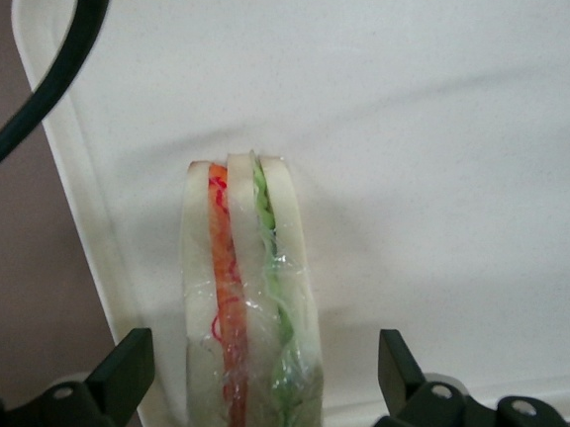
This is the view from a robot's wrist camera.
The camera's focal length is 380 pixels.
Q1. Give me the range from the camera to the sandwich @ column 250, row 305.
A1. About 0.137 m.

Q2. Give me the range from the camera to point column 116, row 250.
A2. About 0.202 m.

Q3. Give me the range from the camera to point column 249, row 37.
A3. About 0.175 m.

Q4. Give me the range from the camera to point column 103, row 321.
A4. About 0.215 m.

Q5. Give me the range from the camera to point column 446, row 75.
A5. About 0.172 m.

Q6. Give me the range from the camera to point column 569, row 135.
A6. About 0.173 m.

